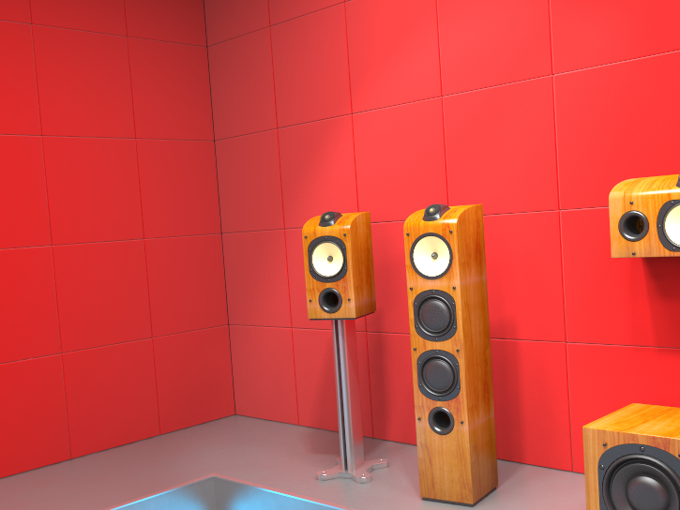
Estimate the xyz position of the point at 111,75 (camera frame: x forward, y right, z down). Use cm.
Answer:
(403, -111, -87)

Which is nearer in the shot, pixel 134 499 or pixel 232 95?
pixel 134 499

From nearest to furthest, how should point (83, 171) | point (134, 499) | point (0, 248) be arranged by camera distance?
1. point (134, 499)
2. point (0, 248)
3. point (83, 171)

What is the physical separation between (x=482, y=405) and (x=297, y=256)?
1466 millimetres

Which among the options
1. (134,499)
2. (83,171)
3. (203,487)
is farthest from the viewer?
(83,171)

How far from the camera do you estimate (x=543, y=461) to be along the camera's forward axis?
3.26 metres

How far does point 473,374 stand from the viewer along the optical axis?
2.89 metres

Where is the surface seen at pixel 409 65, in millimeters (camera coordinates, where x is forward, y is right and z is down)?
(3567, 293, -804)

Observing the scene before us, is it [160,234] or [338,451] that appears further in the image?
[160,234]

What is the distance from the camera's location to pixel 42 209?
12.3 feet

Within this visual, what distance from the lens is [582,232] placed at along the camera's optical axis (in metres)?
3.08

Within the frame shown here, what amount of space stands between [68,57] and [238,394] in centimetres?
193

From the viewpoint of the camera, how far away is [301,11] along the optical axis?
3974 millimetres

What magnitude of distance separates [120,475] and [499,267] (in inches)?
71.5

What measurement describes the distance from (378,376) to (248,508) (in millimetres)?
886

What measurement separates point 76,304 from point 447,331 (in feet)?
6.20

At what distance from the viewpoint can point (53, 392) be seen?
12.3 feet

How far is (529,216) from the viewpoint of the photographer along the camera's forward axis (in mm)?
3228

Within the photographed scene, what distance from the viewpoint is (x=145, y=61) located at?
418 cm

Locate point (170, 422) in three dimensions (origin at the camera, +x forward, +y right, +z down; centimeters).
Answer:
(422, -87, 86)

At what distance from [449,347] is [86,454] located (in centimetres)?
197

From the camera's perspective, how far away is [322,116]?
12.9ft

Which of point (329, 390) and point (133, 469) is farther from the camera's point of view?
point (329, 390)
